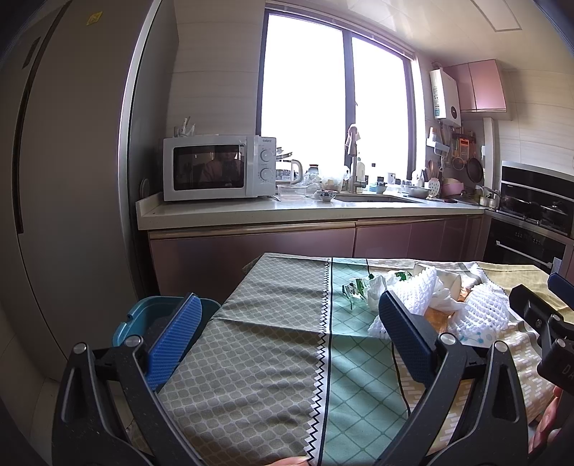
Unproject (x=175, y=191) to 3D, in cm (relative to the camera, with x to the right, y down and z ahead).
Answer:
(-45.6, -16.2, 79.7)

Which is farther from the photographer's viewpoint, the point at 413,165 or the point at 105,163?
the point at 413,165

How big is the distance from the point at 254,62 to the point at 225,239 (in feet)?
3.66

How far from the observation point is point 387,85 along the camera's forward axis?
1511mm

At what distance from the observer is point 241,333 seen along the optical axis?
281 mm

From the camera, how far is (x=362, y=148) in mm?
1587

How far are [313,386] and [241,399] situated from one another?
3.09 inches

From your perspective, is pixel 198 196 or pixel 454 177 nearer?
pixel 198 196

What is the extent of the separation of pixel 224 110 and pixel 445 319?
4.323 feet

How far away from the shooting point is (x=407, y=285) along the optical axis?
24.6 cm

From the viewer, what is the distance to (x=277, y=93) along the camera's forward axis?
4.177 feet

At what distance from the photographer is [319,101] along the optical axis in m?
1.37

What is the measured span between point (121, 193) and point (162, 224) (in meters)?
0.18

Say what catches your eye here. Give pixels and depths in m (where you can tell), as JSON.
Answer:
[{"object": "foam nets", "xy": [484, 312]}, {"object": "blue bin", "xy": [144, 315], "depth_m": 0.382}, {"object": "tall grey fridge", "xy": [72, 179]}]

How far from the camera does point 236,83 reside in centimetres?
106.1

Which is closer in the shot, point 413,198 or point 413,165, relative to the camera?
point 413,198

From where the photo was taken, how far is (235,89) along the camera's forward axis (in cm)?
107.3

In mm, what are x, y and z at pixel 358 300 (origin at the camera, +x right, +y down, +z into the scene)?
(124, 125, 372)
